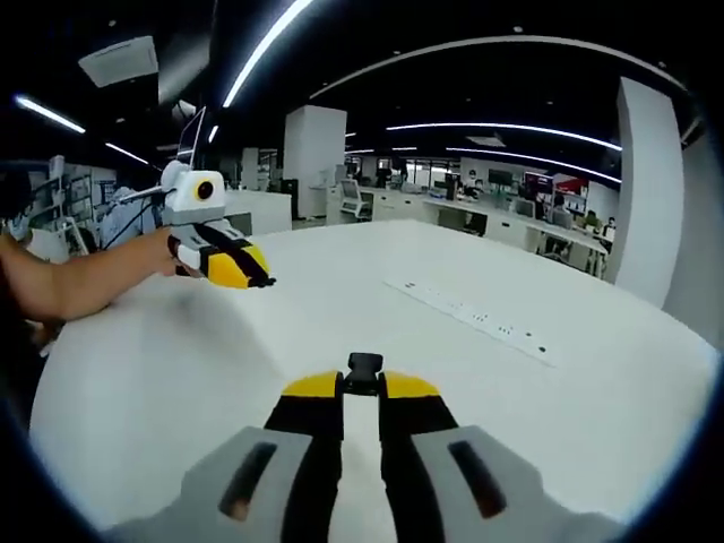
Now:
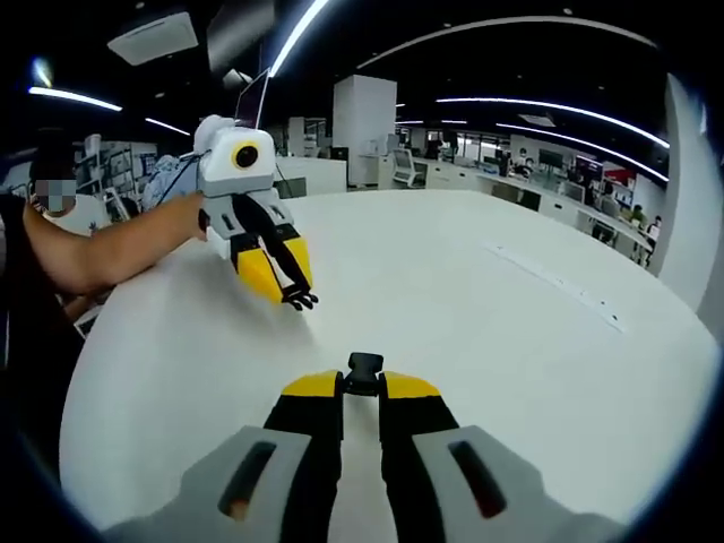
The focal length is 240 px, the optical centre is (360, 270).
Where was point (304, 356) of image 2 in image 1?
[184, 402]
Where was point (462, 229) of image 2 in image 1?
[376, 266]
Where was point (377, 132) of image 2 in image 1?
[326, 163]
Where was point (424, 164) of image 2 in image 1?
[371, 193]
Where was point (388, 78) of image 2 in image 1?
[338, 108]
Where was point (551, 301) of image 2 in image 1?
[456, 342]
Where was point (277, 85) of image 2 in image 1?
[232, 115]
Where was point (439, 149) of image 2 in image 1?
[388, 178]
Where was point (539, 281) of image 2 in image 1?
[448, 319]
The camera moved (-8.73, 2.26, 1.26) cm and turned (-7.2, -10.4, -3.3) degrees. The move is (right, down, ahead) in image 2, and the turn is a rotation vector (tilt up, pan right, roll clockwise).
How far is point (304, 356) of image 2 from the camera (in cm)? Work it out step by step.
Same point in image 1: (184, 402)
Lens distortion: too large to triangulate
Estimated depth ≈ 16.5 cm
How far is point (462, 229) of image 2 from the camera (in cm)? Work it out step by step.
Same point in image 1: (376, 266)
Lens distortion: too large to triangulate
Estimated depth ≈ 45.8 cm
